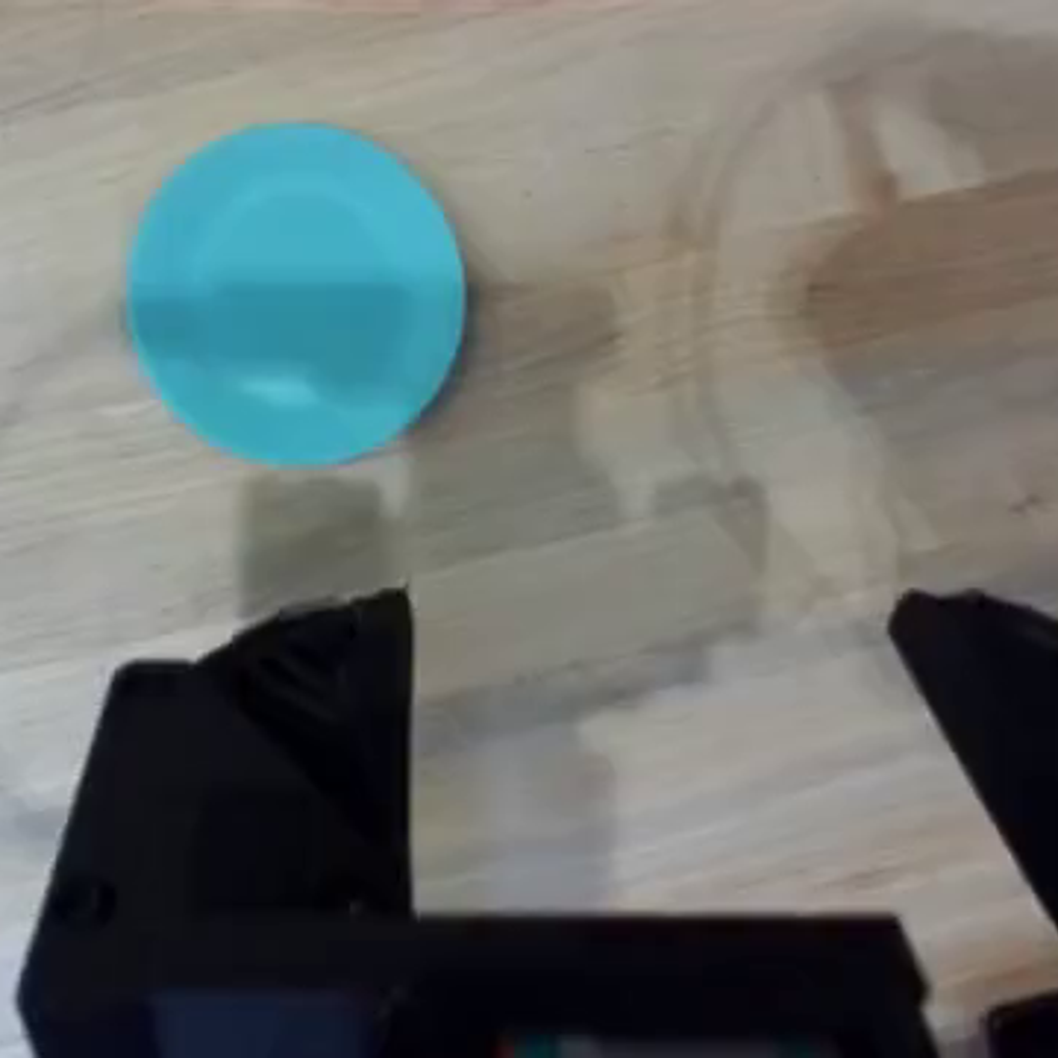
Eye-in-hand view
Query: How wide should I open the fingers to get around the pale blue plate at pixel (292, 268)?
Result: approx. 11.5 centimetres
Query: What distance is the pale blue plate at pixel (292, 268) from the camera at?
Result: approx. 36.9 centimetres
